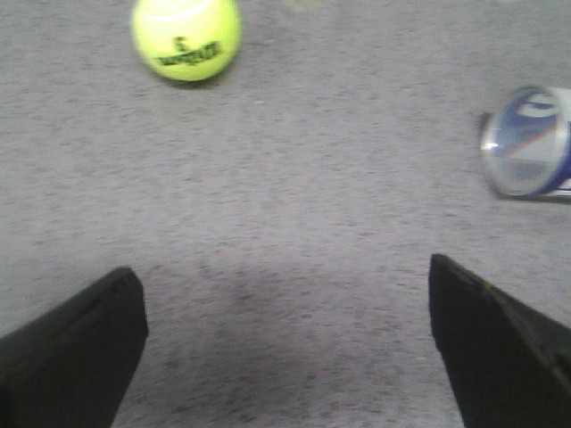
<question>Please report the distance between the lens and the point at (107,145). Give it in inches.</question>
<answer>11.3 in.</answer>
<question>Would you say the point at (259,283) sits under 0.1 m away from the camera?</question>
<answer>No.</answer>
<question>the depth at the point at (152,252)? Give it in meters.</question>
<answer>0.262 m.</answer>
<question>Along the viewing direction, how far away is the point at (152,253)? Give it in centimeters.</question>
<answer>26.1 cm.</answer>
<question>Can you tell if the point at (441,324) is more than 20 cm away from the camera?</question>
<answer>No.</answer>
